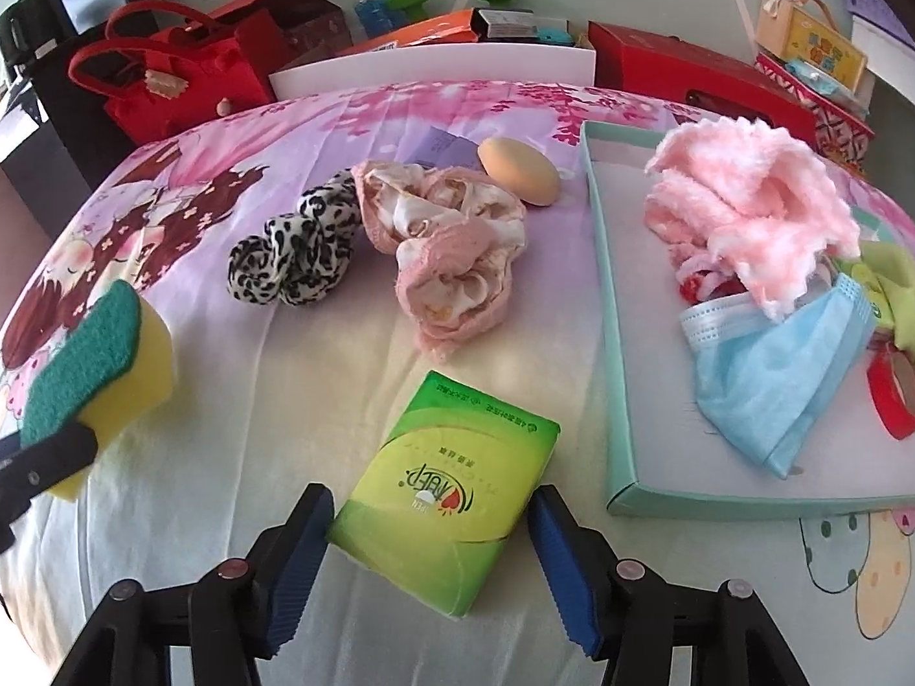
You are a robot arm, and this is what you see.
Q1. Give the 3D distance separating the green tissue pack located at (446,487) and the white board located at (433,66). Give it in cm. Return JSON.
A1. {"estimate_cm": 46.0}

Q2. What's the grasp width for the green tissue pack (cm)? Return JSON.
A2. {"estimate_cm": 4.4}

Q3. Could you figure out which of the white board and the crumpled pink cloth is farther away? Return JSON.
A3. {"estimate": "white board"}

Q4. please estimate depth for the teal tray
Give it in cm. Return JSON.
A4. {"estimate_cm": 11.9}

